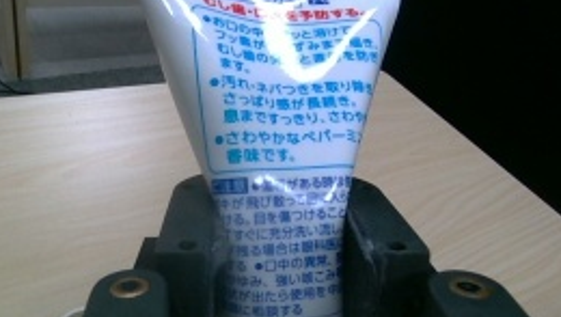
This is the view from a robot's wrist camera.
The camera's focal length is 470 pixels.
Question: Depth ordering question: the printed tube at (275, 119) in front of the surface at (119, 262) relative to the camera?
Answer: Yes

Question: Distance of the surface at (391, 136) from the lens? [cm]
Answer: Depth: 53.8 centimeters.

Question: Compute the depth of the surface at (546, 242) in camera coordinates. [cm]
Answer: The camera is 47.4 centimeters from the surface at (546, 242).

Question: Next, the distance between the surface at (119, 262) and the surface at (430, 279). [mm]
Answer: 271 millimeters or so.

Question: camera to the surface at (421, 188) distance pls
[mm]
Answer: 481 millimeters, roughly.

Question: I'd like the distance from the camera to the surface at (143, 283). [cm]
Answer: Depth: 7.0 centimeters.

